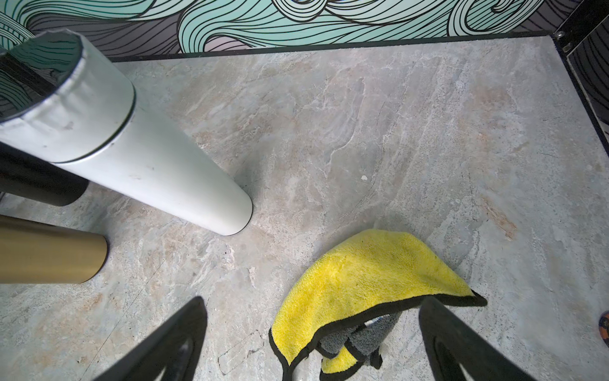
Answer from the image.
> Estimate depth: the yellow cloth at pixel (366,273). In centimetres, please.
Approx. 20.8 cm
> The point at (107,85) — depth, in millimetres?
Approx. 117 mm
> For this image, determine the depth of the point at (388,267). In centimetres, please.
Approx. 20.1 cm
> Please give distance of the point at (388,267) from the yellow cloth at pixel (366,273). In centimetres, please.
Approx. 2.2 cm
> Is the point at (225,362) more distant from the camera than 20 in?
Nope
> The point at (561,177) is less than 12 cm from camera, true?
Nope
